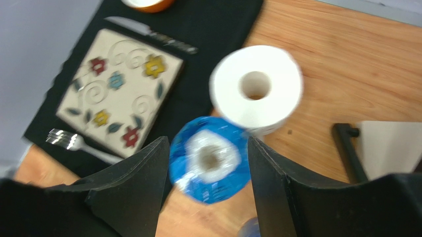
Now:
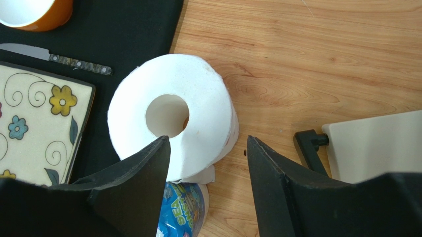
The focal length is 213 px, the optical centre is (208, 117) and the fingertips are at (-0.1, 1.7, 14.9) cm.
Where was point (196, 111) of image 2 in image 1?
[277, 87]
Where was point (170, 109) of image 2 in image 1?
[252, 84]
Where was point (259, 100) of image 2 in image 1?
[309, 94]
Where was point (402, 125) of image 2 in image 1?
[420, 133]
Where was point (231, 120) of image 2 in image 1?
[298, 100]
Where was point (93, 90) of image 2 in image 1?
[182, 62]
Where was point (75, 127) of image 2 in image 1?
[161, 88]
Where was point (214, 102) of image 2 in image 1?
[290, 84]
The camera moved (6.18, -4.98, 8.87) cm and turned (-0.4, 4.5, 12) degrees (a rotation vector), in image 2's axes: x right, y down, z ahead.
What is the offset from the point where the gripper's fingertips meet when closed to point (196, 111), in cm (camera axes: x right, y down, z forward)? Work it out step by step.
Match in image 1: (277, 87)
Lens distortion: small
Corrected for the turn = (277, 87) rotated by (0.4, -4.5, -12) degrees = (251, 74)
Shift in x = 251 - 196 = 55 px
Pixels from centre = 251 - 208 = 43 px
Depth = (focal length × move right - pixels from centre × move ahead) / shift = (213 × 6.18 - 43 × 8.87) / 55 = (1316.34 - 381.41) / 55 = 934.93 / 55 = 17.0 cm
Right of the camera = (x - centre x) × depth / focal length = (196 - 208) × 17.0 / 213 = -1.0 cm
Down from the camera = (y - centre y) × depth / focal length = (111 - 117) × 17.0 / 213 = -0.5 cm
Offset = (right, down, depth) - fingertips = (-1.0, -0.5, 17.0) - (-0.1, 1.7, 14.9) = (-0.9, -2.2, 2.1) cm
If I closed now, would that point be between the fingertips? no
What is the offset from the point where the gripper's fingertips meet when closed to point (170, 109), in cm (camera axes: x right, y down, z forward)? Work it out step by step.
Match in image 1: (252, 84)
Lens distortion: small
Corrected for the turn = (252, 84) rotated by (0.4, -4.5, -12) degrees = (227, 76)
Shift in x = 227 - 170 = 57 px
Pixels from centre = 227 - 208 = 19 px
Depth = (focal length × move right - pixels from centre × move ahead) / shift = (213 × 6.18 - 19 × 8.87) / 57 = (1316.34 - 168.53) / 57 = 1147.81 / 57 = 20.1 cm
Right of the camera = (x - centre x) × depth / focal length = (170 - 208) × 20.1 / 213 = -3.6 cm
Down from the camera = (y - centre y) × depth / focal length = (109 - 117) × 20.1 / 213 = -0.8 cm
Offset = (right, down, depth) - fingertips = (-3.6, -0.8, 20.1) - (-0.1, 1.7, 14.9) = (-3.5, -2.5, 5.2) cm
If I closed now, would that point be between the fingertips? no
